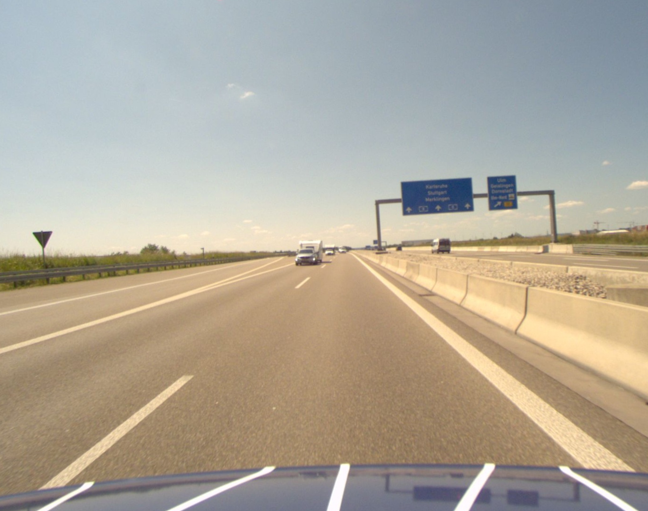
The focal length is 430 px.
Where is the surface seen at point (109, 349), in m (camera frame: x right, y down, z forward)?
(-3.76, 1.65, 7.81)

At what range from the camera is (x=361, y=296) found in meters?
13.9

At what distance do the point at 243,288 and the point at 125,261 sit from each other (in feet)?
84.9

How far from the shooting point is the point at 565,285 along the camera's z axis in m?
9.10

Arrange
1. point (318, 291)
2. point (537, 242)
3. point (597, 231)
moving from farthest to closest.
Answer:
point (537, 242)
point (597, 231)
point (318, 291)

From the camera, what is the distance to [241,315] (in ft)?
36.6

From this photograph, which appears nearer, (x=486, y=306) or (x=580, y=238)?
(x=486, y=306)

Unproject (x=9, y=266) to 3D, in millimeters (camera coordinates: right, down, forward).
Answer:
(-18181, 652, 25970)

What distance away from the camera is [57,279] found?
2629cm

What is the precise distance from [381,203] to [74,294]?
38923 millimetres

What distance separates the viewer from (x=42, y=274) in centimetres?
2752

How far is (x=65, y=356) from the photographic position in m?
7.32

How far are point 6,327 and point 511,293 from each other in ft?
37.6

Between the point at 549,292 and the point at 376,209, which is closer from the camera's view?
the point at 549,292

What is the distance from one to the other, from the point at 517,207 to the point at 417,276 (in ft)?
131

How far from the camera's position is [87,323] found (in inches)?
426

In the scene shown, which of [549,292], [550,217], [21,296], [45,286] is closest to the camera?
[549,292]

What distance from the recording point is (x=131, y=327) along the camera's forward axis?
9861 mm

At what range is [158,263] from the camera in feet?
154

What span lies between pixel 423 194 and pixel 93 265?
3597cm

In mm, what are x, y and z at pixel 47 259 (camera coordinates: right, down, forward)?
(-18299, 220, 29562)

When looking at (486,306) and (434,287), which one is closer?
(486,306)

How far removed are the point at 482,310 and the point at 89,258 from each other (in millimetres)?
33978
